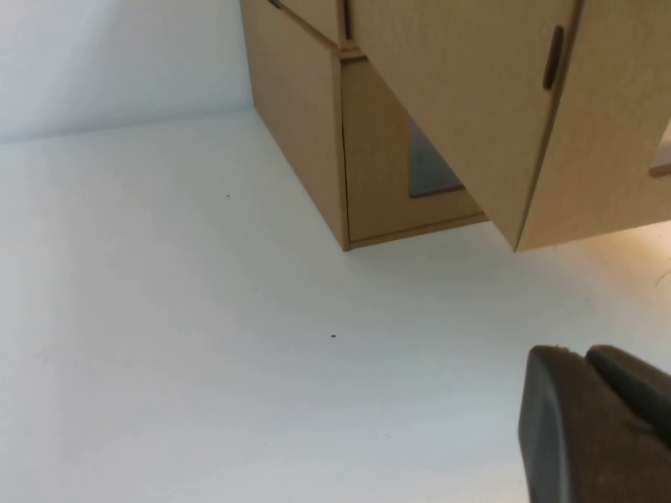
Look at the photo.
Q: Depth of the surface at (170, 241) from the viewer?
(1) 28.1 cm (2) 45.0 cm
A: 2
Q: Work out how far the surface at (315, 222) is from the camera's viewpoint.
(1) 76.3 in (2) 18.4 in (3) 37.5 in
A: 2
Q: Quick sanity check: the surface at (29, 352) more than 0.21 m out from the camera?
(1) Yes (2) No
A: 1
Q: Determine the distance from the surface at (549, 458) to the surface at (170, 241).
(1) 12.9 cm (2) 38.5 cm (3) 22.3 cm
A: 2
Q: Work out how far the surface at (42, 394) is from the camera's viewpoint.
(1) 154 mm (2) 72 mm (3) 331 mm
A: 3
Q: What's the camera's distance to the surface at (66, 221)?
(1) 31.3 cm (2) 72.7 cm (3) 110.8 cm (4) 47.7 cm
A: 4
